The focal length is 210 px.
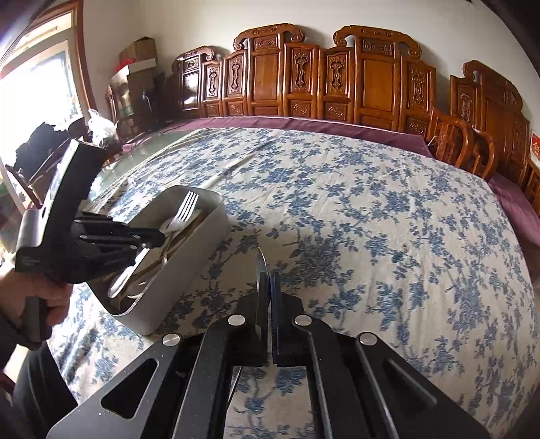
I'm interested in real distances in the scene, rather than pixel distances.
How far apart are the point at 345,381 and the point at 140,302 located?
0.190m

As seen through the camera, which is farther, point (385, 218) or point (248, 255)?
point (385, 218)

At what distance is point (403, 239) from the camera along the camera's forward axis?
254 millimetres

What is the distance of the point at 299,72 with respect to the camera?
1001 mm

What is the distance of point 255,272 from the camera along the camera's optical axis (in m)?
0.244

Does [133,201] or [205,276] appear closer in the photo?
[205,276]

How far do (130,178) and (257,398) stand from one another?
0.606m

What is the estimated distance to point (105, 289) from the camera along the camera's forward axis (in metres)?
0.213

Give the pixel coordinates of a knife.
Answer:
(261, 267)

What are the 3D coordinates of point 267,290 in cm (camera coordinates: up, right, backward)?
(-3.3, -0.1, -10.5)

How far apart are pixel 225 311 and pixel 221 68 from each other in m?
1.645

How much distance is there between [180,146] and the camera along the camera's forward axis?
24.42 inches

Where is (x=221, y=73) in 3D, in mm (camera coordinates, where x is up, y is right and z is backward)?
(1156, -357, -1213)

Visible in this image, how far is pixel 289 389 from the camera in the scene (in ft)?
0.474

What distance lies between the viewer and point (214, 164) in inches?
18.59

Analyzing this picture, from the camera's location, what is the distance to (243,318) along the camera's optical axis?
0.079 meters

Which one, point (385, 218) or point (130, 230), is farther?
point (385, 218)

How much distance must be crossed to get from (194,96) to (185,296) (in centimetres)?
176.0
